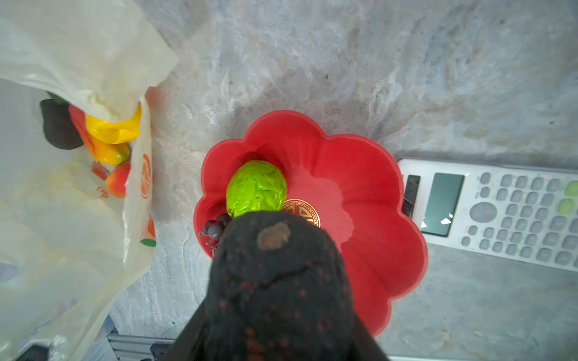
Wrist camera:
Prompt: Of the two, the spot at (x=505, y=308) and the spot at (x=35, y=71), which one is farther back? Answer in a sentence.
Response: Of the spot at (x=505, y=308) and the spot at (x=35, y=71), the more remote from the camera is the spot at (x=505, y=308).

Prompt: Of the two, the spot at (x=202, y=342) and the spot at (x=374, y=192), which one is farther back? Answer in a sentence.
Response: Of the spot at (x=202, y=342) and the spot at (x=374, y=192), the more remote from the camera is the spot at (x=374, y=192).

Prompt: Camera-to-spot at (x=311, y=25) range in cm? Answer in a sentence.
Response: The distance from the camera to the spot at (x=311, y=25) is 20.9 cm.

